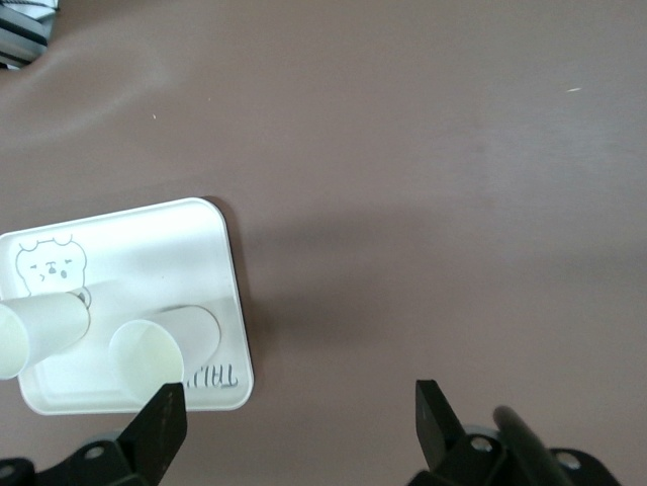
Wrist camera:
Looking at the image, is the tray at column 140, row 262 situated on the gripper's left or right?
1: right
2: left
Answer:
2
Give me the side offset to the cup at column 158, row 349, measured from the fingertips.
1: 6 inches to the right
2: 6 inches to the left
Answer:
2
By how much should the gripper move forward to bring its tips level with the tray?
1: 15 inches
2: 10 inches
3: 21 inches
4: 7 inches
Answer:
2
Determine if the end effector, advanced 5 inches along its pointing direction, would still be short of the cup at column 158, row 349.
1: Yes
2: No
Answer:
1
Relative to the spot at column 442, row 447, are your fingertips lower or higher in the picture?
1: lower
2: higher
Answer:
2
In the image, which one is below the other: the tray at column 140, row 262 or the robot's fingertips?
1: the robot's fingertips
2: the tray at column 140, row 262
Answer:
1
